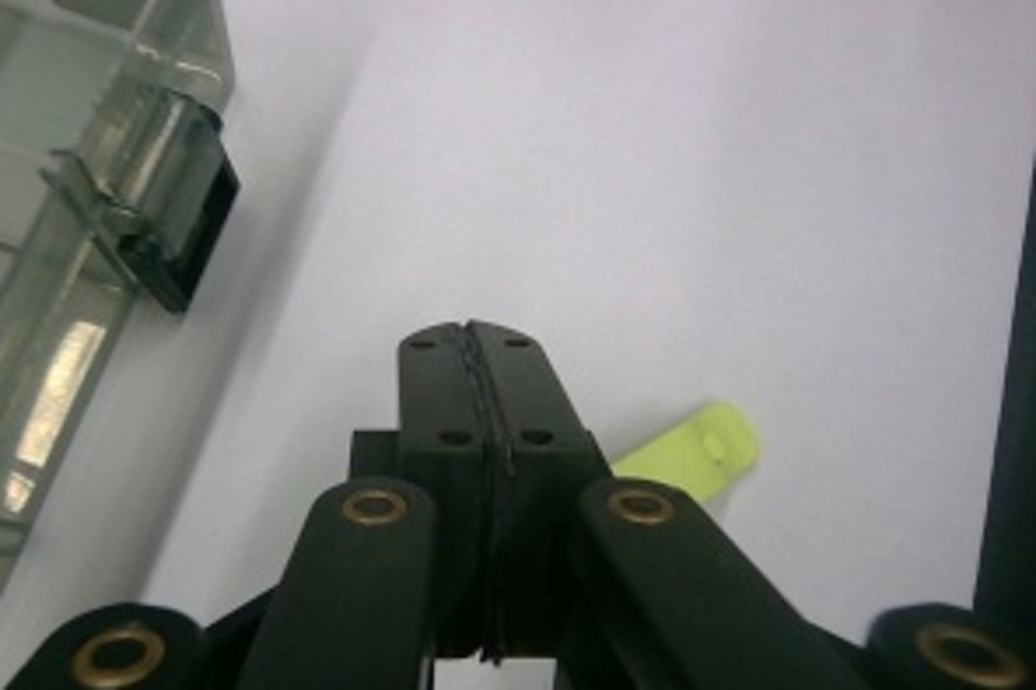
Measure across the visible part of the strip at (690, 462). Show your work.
Real size ≈ 1.3 cm
Edge pixels: (670, 429), (712, 497)
Size in pixels = √((712 − 670)² + (497 − 429)²) = 80 px
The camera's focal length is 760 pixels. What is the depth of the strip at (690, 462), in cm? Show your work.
Depth = focal length × real size ÷ size in pixels = 760 × 1.3 ÷ 80 = 12.3 cm
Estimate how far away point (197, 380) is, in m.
0.14
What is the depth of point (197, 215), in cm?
12.8
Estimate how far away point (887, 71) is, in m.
0.16
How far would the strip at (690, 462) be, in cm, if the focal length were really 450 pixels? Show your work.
Depth = focal length × real size ÷ size in pixels = 450 × 1.3 ÷ 80 = 7.3 cm
